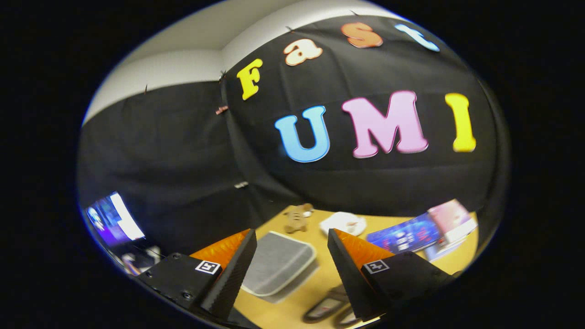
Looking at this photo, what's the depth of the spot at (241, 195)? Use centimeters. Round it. ~115 centimeters
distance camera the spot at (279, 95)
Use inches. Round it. ~32 inches
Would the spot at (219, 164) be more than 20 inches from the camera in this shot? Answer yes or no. Yes
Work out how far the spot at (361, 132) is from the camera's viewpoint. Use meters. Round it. ~0.63 meters
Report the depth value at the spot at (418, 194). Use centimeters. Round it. ~55 centimeters
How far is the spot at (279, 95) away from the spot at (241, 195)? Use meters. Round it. ~0.90 meters
